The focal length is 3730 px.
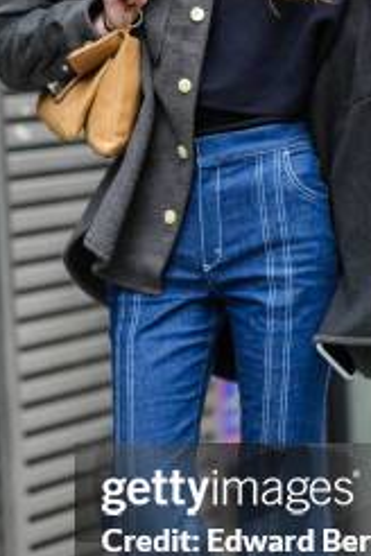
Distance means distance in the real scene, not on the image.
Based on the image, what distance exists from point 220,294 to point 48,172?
8.32 feet

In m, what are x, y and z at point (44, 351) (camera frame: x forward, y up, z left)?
(8.50, -0.17, 0.32)

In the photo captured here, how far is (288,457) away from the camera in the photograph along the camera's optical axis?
596 cm

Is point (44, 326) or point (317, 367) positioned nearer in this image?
point (317, 367)

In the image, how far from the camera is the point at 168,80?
589cm

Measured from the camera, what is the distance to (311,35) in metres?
5.90

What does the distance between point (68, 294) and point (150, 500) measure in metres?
2.74

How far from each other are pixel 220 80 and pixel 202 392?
1.68ft

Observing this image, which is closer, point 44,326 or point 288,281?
point 288,281

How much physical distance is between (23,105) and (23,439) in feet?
2.48

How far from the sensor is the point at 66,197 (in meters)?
8.59

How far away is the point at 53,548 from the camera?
28.1 feet

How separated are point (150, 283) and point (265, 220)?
21 centimetres

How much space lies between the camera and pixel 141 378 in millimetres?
5958

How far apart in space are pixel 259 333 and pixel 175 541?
361 mm

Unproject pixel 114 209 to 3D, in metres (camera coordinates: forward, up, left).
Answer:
(5.90, 0.11, 0.11)

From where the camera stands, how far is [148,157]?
5.94 metres

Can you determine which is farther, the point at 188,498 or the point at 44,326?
the point at 44,326

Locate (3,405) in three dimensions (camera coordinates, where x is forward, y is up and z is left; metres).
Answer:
(8.35, -0.29, 0.41)

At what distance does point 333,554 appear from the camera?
19.7 feet

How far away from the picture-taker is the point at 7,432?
27.4ft
